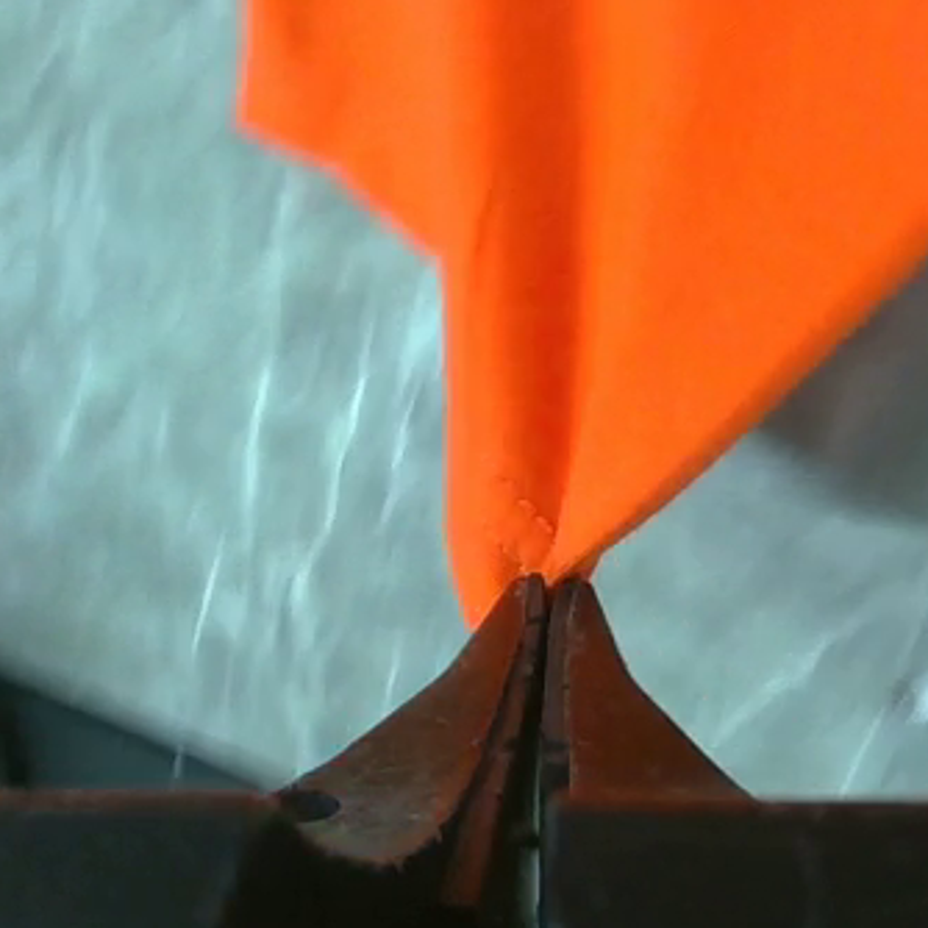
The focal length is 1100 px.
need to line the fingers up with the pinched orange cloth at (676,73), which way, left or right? right
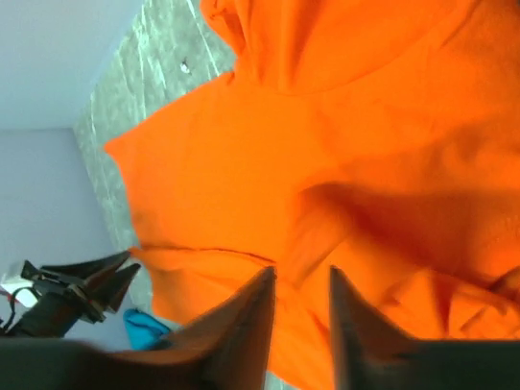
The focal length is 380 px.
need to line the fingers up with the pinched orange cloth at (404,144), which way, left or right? right
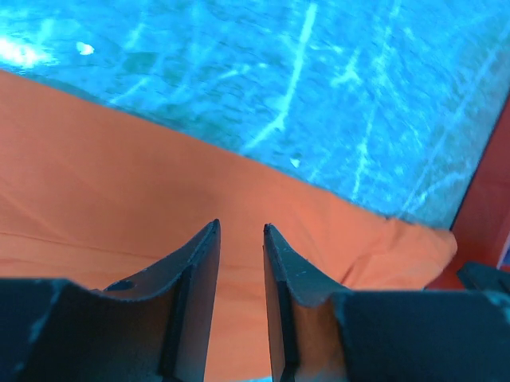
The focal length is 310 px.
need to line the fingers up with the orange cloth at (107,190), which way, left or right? left
